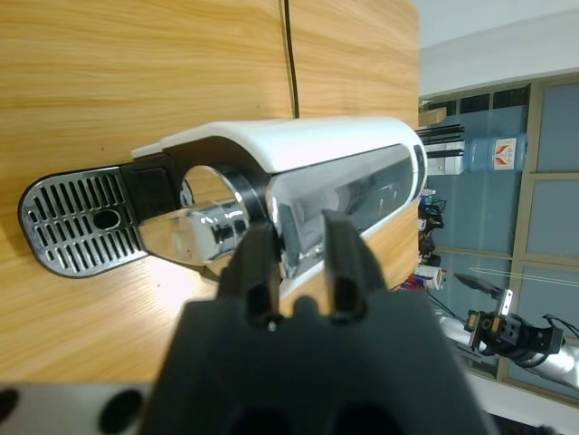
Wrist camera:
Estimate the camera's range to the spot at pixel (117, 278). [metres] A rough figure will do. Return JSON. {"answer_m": 0.26}
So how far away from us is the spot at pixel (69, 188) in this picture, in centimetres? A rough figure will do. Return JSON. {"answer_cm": 20}
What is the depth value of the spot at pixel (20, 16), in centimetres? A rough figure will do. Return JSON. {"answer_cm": 18}
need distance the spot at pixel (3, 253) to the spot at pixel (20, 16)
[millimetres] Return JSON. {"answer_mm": 178}
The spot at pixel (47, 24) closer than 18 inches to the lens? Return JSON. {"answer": true}
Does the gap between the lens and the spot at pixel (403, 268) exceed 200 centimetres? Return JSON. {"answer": false}
